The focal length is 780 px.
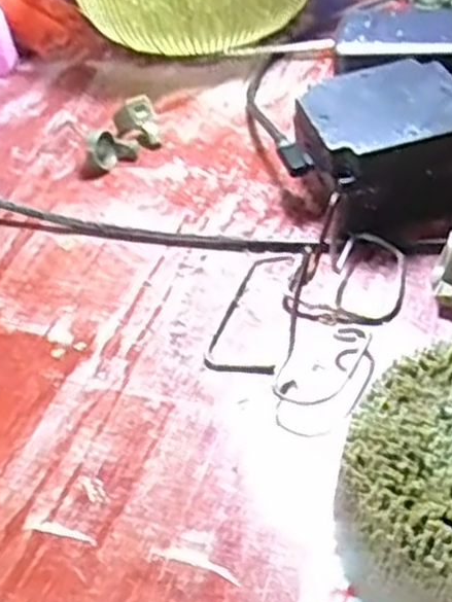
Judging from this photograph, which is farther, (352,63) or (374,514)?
(352,63)

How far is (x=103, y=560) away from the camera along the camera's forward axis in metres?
0.27

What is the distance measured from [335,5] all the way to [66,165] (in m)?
0.27

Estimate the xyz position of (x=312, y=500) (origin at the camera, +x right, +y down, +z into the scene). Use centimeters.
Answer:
(3.1, 7.2, 27.5)

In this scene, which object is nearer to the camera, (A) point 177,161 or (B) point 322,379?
(B) point 322,379

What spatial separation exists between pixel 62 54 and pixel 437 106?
33.1 centimetres

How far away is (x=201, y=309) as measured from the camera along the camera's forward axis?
367 mm

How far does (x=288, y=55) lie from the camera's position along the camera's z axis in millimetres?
527

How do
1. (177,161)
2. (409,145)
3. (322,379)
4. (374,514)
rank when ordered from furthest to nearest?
1. (177,161)
2. (409,145)
3. (322,379)
4. (374,514)

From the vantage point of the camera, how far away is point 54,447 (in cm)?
31.6

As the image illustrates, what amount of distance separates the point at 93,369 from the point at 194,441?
0.214 feet

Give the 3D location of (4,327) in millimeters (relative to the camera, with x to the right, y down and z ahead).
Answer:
(-104, 13, 378)

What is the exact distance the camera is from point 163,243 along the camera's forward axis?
16.13 inches

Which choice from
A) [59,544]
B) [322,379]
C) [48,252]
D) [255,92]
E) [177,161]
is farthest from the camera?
[255,92]

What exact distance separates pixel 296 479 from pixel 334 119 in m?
0.18

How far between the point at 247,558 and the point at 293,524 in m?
0.02

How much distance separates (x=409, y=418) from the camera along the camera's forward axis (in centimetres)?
24.3

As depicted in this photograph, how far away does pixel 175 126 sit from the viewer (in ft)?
1.64

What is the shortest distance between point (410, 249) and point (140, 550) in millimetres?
196

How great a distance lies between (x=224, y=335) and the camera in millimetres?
348

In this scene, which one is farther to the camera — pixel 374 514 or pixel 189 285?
pixel 189 285

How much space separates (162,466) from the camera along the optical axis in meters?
0.30

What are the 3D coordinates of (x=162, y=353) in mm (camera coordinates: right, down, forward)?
(-28, 24, 348)
